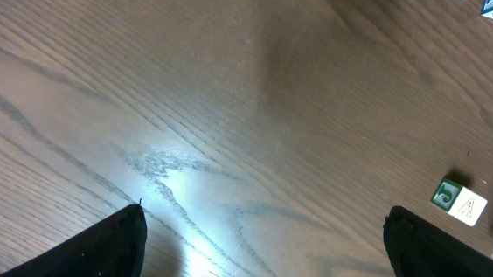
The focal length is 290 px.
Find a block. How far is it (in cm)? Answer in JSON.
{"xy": [462, 204], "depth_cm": 26.9}
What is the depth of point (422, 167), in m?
0.29
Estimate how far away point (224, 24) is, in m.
0.27
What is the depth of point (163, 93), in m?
0.27
